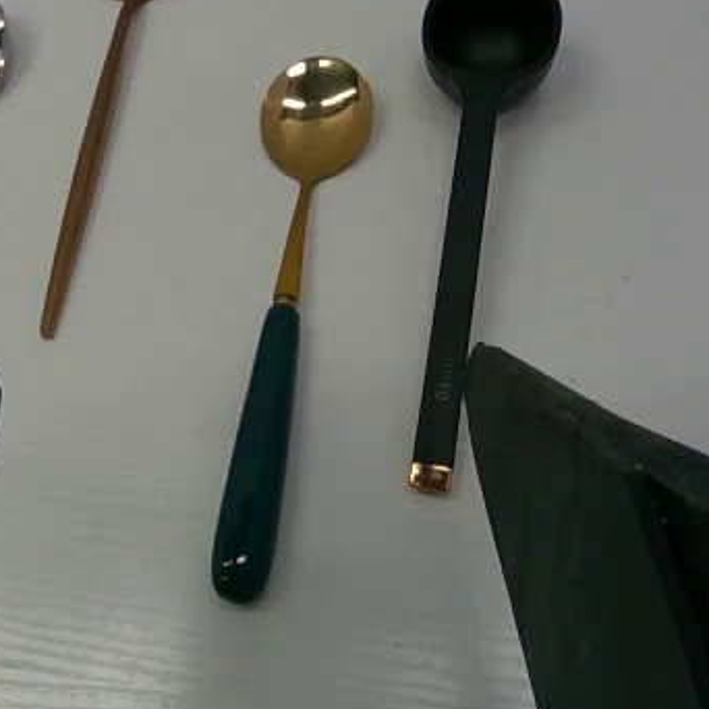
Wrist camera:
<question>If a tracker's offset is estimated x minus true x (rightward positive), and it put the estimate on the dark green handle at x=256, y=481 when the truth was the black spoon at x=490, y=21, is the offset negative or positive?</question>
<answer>Negative</answer>
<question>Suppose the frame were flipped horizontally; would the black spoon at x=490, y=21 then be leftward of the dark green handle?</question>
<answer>Yes</answer>
